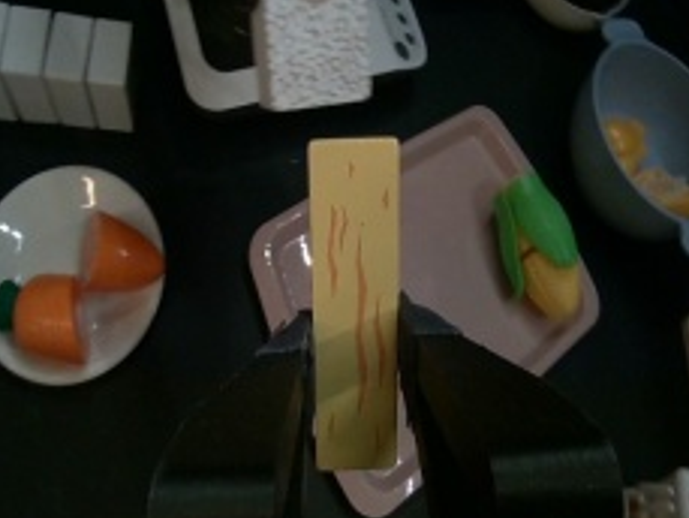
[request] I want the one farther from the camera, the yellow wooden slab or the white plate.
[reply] The white plate
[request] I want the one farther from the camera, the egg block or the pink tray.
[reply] The pink tray
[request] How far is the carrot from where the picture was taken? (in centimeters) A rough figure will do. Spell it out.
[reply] Twenty-six centimetres
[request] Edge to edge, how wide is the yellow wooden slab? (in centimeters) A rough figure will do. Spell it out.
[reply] Two centimetres
